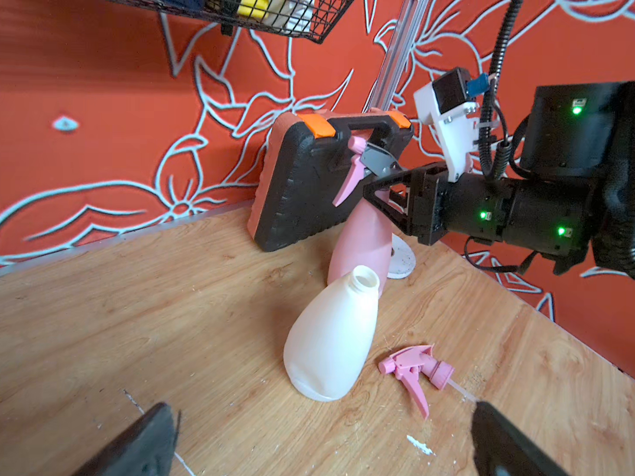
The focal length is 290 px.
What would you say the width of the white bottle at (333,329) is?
~73 mm
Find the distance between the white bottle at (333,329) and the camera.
~254 mm
